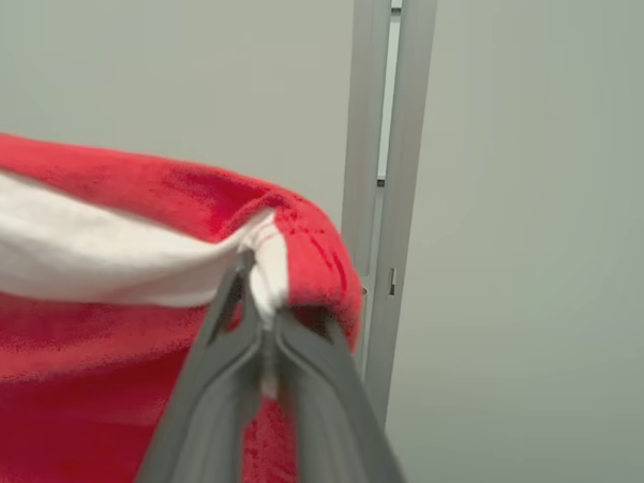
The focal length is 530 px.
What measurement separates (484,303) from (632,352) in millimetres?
139

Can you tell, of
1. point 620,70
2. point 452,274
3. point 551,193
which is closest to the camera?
point 620,70

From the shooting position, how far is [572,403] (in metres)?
0.568

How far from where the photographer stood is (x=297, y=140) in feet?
1.724

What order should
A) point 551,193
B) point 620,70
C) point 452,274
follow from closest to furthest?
point 620,70 < point 551,193 < point 452,274

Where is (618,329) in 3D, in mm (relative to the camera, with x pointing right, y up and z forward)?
(275, -82, 532)

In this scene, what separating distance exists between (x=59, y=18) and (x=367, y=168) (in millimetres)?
362

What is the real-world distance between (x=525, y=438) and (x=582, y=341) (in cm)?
12.8

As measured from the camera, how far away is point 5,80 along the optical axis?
21.87 inches

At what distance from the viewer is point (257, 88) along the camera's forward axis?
512 millimetres

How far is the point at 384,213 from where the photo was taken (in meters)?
0.533

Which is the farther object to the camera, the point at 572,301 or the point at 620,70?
the point at 572,301

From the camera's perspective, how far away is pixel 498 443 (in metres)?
0.600

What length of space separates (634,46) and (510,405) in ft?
1.172

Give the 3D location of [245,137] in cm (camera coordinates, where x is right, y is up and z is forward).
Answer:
(-7.8, 10.7, 53.3)

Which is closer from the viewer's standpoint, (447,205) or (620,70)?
(620,70)

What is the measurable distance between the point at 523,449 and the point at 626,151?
1.065ft

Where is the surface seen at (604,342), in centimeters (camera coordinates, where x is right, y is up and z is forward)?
(26.5, -9.5, 53.8)

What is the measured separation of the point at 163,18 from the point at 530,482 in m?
0.625

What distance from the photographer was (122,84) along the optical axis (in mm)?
533

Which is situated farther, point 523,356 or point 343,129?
point 523,356

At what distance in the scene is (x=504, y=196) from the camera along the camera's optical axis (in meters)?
0.504

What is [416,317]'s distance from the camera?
567 mm
